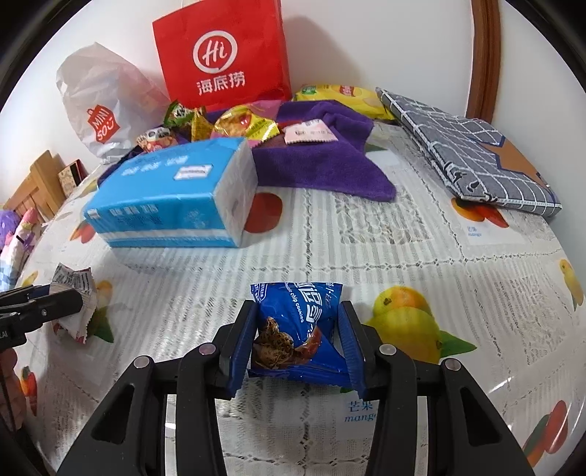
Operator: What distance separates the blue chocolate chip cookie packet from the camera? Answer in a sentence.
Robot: It's 10.2 centimeters away.
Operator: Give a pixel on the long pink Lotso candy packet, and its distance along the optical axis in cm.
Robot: I can't see the long pink Lotso candy packet here.
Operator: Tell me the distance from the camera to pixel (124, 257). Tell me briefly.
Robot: Maybe 16.8 centimeters.
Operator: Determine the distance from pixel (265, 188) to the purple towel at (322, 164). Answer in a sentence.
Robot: I get 6.0 centimeters.
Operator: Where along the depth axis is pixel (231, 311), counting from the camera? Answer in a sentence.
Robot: That's 13.2 centimeters.
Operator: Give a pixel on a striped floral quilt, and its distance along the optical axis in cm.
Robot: No striped floral quilt in view, so I can't say.
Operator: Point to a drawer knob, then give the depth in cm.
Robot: This image doesn't seem to have a drawer knob in it.
